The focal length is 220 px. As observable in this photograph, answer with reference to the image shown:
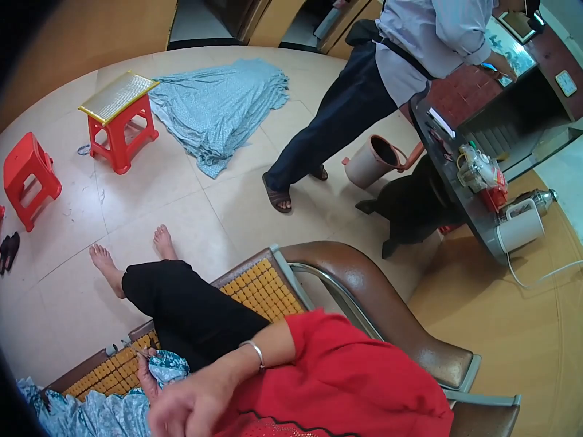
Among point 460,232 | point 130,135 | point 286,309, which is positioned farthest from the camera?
point 460,232

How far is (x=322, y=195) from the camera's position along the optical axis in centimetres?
133.2

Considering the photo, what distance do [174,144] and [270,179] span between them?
0.587 m

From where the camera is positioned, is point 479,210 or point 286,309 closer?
point 286,309

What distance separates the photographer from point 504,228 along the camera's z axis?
2.310ft

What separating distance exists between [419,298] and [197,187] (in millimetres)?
1526

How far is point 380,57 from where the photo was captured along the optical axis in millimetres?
490

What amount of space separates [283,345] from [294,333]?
3.2 cm

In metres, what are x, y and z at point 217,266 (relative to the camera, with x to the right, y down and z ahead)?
(-0.326, 0.205, 0.922)

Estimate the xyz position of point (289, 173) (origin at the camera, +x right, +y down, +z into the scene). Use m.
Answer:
(-0.012, -0.213, 1.062)

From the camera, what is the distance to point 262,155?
1268 mm

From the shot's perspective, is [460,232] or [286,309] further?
[460,232]

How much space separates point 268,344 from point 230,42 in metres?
2.489

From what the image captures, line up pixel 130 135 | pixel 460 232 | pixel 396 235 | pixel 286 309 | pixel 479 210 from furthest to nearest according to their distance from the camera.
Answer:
1. pixel 460 232
2. pixel 396 235
3. pixel 130 135
4. pixel 479 210
5. pixel 286 309

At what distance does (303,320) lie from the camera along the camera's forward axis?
1.047 ft

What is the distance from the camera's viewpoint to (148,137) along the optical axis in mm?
965

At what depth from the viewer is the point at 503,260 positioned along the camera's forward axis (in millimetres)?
699

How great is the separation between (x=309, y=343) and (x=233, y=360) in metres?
0.119

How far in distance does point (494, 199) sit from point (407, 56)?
29.57 inches

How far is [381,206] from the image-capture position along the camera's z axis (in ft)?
4.269

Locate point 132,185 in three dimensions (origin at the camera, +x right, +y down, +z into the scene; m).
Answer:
(-0.781, -0.163, 0.876)

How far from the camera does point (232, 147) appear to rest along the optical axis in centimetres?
116.6
